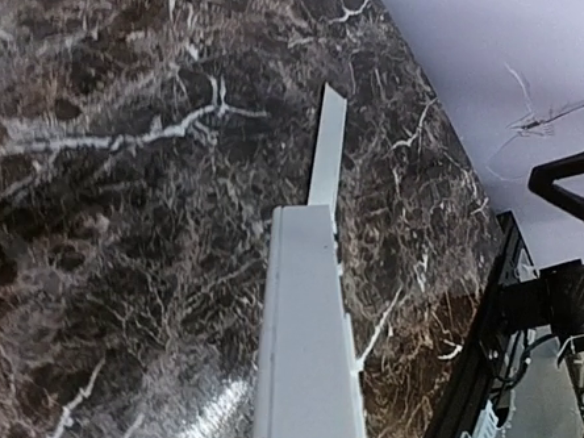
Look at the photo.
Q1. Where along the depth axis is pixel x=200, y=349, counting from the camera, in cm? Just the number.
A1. 24.8

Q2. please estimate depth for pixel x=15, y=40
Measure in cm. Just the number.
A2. 21.4

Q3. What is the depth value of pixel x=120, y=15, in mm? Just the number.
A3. 271

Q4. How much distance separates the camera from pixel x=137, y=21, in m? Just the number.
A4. 0.280

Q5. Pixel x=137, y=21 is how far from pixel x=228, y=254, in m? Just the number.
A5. 0.172

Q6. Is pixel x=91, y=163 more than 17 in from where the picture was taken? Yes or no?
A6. no

